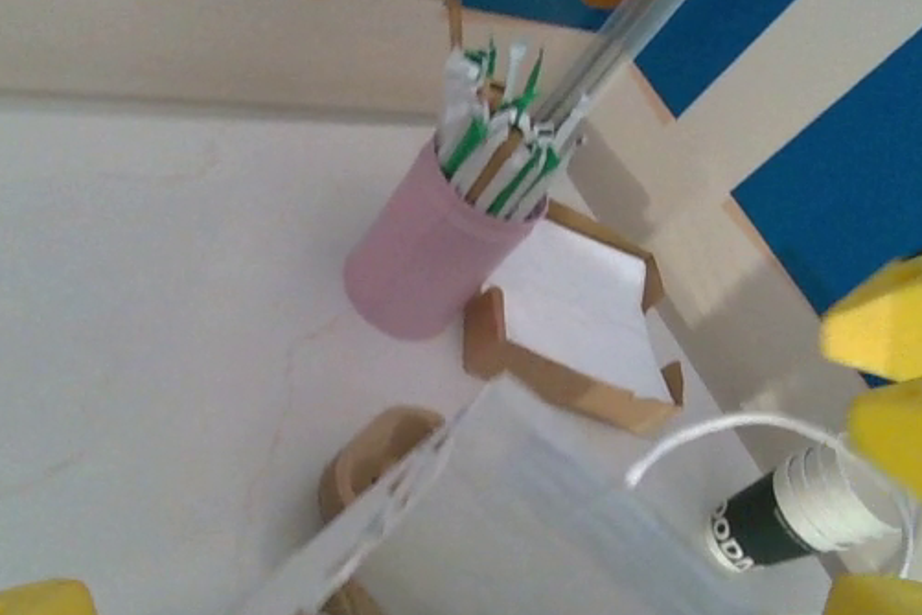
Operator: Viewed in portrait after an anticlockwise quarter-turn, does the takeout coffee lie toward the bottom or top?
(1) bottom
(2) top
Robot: 2
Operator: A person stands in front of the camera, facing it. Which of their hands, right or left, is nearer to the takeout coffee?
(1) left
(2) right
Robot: 1
